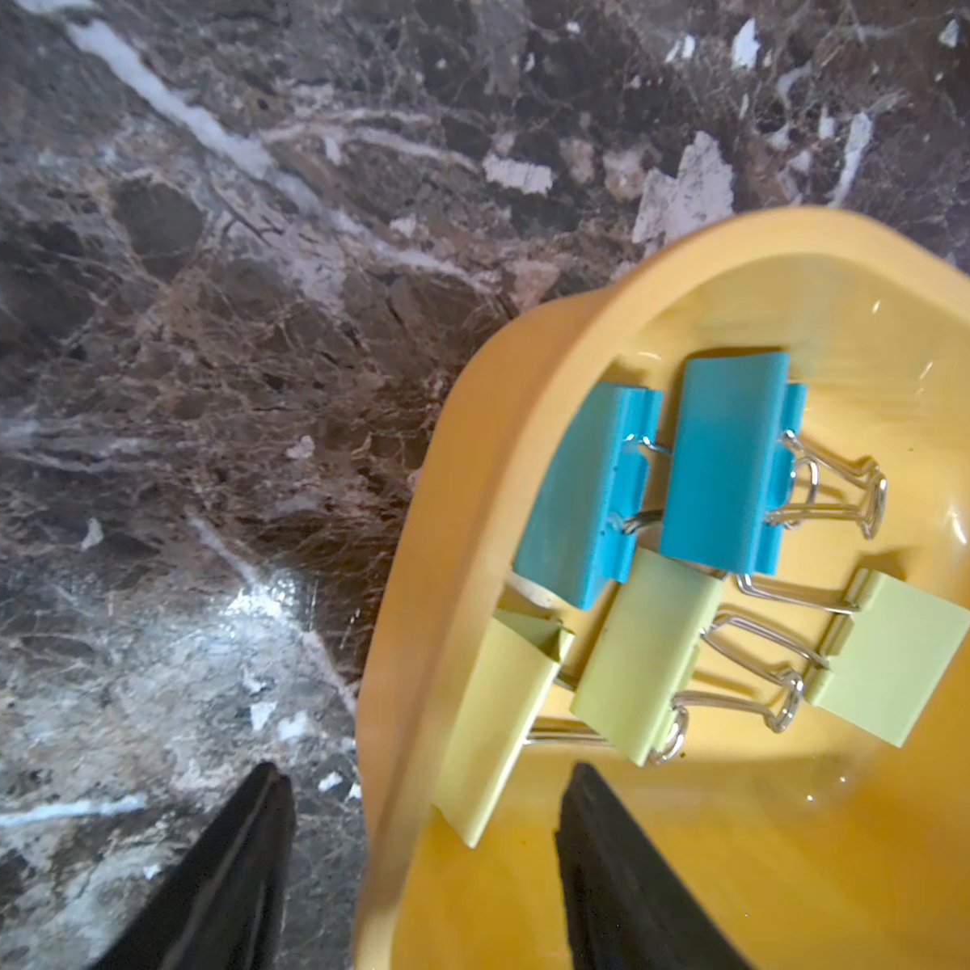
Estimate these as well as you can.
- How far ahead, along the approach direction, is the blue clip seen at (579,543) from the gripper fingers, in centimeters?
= 5
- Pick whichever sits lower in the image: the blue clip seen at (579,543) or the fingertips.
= the fingertips
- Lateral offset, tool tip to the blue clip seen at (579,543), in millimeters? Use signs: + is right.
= 36
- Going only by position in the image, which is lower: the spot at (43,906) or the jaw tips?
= the spot at (43,906)
